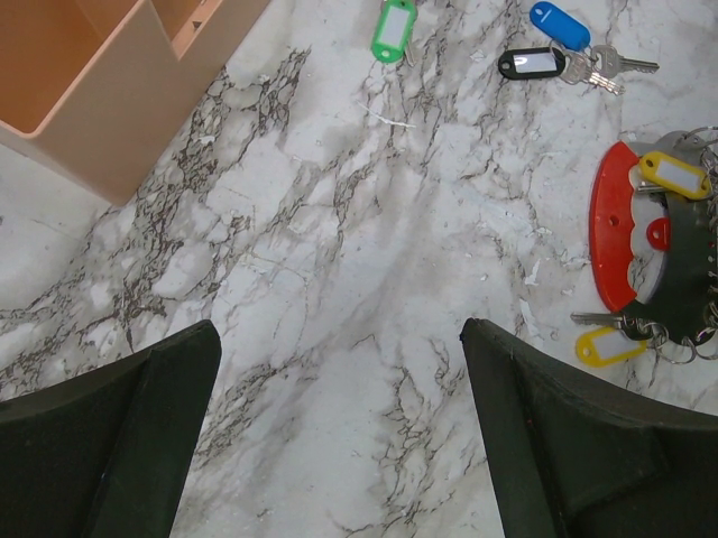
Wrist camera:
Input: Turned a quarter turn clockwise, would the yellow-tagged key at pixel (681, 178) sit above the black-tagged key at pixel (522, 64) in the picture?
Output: no
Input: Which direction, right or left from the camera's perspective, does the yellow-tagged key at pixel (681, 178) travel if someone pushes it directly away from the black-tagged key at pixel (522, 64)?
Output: right
